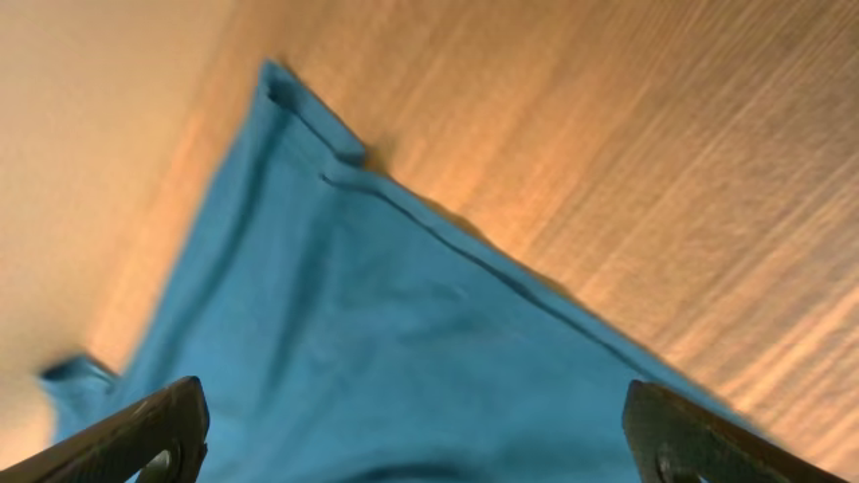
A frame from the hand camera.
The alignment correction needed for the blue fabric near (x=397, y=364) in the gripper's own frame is 1.9 centimeters to the left and 12.6 centimeters down.
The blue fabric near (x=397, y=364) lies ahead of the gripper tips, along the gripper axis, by 16.0 centimeters.
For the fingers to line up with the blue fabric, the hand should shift 1.9 centimeters to the left.
